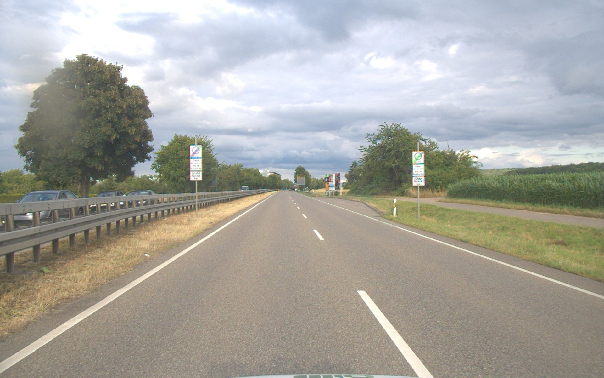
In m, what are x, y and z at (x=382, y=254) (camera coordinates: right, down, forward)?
(1.80, 1.56, 12.13)

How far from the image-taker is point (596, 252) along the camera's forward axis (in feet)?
44.6

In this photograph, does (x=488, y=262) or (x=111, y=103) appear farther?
(x=111, y=103)

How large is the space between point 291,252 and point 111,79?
41.1m

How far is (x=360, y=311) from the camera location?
21.2 feet

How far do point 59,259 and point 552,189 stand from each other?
25457 millimetres

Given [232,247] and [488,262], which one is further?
[232,247]

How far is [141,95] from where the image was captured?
48729 millimetres

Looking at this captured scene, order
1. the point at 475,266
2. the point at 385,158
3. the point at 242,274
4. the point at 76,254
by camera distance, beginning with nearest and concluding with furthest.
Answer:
the point at 242,274 → the point at 475,266 → the point at 76,254 → the point at 385,158

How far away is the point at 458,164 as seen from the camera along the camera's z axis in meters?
63.1

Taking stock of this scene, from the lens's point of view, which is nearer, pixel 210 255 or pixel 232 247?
pixel 210 255

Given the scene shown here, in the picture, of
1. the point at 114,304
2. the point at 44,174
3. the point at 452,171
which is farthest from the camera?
the point at 452,171

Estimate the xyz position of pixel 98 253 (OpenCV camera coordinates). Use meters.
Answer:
(-4.86, 1.50, 11.86)

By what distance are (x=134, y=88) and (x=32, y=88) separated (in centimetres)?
887

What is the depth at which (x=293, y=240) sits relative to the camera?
1546cm

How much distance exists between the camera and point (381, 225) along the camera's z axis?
21.5 metres

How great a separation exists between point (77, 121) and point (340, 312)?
146 feet

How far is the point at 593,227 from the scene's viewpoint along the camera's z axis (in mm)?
17267

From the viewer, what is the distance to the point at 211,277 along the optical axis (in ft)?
28.9

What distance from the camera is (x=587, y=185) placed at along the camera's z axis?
81.2 feet

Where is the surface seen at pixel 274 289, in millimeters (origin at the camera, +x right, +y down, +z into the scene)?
(-497, 1515, 7815)

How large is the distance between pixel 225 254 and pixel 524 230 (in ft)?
41.5

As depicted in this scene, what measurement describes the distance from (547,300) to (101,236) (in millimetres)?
12742
